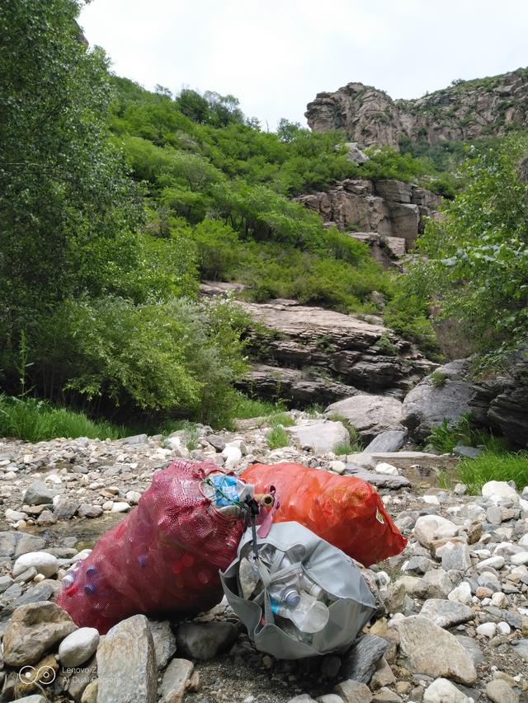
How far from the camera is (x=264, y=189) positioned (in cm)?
2869

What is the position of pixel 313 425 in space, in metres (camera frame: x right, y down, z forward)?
(1.01, 1.51, 8.91)

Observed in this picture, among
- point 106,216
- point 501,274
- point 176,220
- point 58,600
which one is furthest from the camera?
point 176,220

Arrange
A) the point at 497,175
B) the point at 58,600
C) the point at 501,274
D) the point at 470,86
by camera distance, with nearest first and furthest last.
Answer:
the point at 58,600
the point at 501,274
the point at 497,175
the point at 470,86

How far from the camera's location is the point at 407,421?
9.02 meters

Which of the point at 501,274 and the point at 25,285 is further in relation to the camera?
the point at 25,285

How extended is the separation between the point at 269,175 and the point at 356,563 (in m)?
36.5

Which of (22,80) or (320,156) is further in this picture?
(320,156)

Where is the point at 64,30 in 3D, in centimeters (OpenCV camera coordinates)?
(-378, -610, 833)

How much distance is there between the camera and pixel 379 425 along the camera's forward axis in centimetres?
1108

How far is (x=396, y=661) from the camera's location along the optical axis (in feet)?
5.79

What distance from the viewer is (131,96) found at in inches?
1613

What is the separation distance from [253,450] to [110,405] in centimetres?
341

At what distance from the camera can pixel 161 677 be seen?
5.21 ft

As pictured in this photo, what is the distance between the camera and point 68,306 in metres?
7.61

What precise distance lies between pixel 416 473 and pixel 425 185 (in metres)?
41.8

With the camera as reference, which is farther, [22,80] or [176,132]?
[176,132]

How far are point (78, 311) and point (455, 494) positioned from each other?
6168 mm

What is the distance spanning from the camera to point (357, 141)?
6353 centimetres

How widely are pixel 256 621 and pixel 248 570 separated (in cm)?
16

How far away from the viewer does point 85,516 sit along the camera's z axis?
359 cm

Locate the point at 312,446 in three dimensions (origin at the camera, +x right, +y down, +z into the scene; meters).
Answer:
(0.82, 1.61, 7.46)

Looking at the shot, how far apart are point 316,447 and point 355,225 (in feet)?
104
